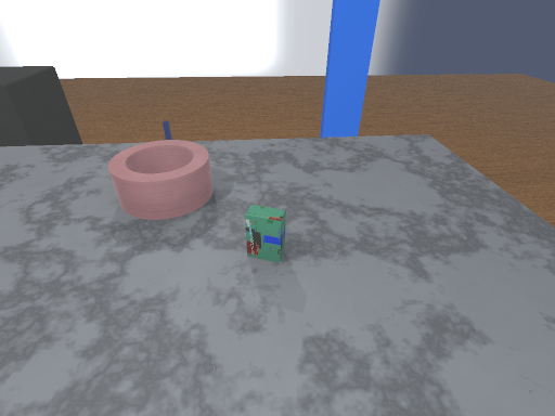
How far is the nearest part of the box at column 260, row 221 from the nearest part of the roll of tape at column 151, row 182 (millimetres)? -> 93
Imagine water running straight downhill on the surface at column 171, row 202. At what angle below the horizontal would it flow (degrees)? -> 90
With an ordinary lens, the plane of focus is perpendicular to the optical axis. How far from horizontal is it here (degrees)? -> 55
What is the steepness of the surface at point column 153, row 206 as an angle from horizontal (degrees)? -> 90
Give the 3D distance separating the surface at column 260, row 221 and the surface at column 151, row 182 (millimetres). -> 130
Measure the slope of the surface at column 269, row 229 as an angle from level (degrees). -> 90
